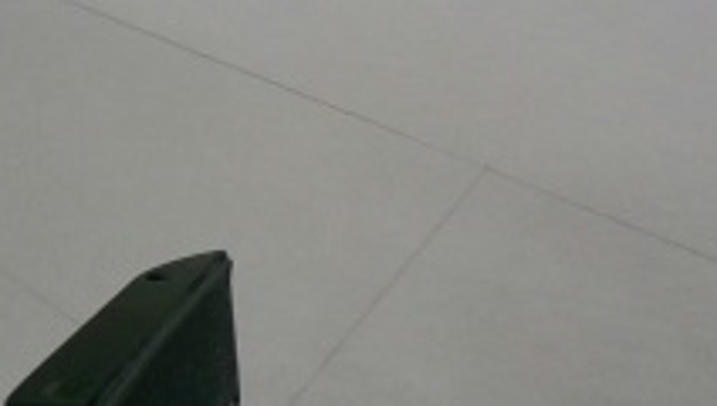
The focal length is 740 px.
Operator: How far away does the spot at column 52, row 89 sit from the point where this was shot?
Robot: About 10.4 inches.
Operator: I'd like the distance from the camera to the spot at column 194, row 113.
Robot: About 9.6 inches.
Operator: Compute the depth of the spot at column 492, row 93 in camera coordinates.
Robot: About 8.8 inches.
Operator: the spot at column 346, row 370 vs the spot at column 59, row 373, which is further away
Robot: The spot at column 346, row 370.
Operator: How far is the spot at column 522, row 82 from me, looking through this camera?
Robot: About 8.8 inches.
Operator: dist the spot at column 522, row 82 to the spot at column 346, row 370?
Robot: About 4.2 inches.
